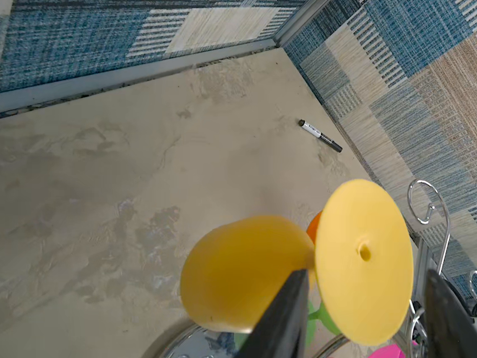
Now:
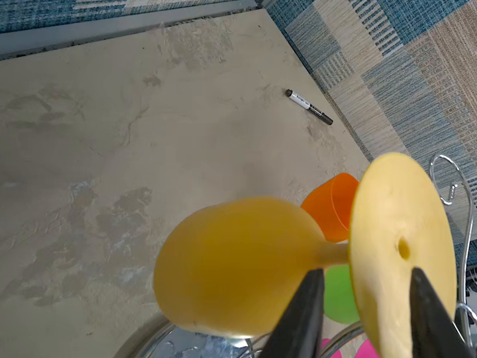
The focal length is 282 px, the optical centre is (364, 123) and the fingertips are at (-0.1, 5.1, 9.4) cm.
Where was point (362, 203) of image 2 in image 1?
[327, 217]
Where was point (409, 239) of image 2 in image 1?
[370, 246]
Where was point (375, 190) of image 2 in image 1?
[339, 207]
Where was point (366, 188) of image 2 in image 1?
[331, 205]
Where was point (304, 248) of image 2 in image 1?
[298, 259]
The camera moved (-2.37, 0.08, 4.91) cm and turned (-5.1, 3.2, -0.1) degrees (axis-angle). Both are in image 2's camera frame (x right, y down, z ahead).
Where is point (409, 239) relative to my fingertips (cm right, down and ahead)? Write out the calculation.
Same point in image 1: (370, 246)
Lens distortion: small
With the camera's turn undone = (370, 246) rotated by (5.1, -3.2, 0.1) degrees = (354, 217)
Shift in x = 354 - 409 = -55 px
Pixels from centre = 354 - 364 = -10 px
Depth = (focal length * move right - pixels from centre * move ahead) / shift = (282 * (-2.37) - (-10) * 4.91) / (-55) = (-668.34 - (-49.1)) / (-55) = -619.24 / (-55) = 11.3 cm
Right of the camera ≈ 1.8 cm
Down from the camera ≈ 4.4 cm
Offset = (right, down, depth) - fingertips = (1.8, 4.4, 11.3) - (-0.1, 5.1, 9.4) = (1.9, -0.7, 1.9) cm
Between the fingers? no
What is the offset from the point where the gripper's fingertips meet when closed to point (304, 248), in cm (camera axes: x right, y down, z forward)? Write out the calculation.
Same point in image 1: (298, 259)
Lens distortion: small, but non-square pixels can throw off triangulation
Depth by eye ≈ 14.1 cm
Right of the camera ≈ -3.0 cm
Down from the camera ≈ 5.9 cm
Offset = (right, down, depth) - fingertips = (-3.0, 5.9, 14.1) - (-0.1, 5.1, 9.4) = (-2.9, 0.8, 4.7) cm
Between the fingers? no
